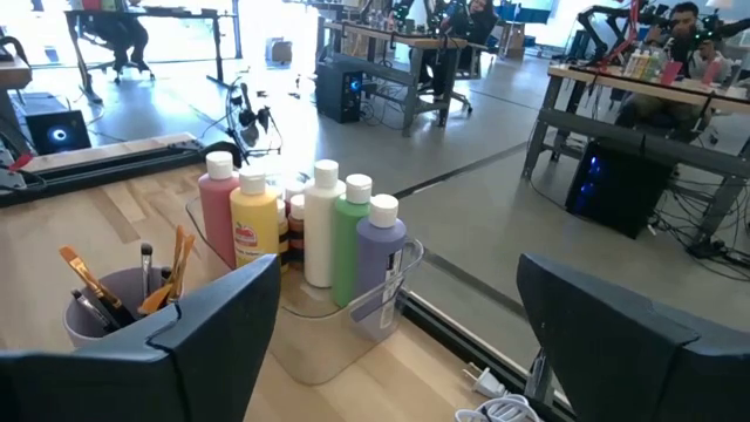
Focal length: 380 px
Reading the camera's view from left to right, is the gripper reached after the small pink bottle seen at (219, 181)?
Yes.
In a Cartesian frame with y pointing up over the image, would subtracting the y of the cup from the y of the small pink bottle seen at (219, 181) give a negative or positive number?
Positive.
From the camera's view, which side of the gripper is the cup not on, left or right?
Right.
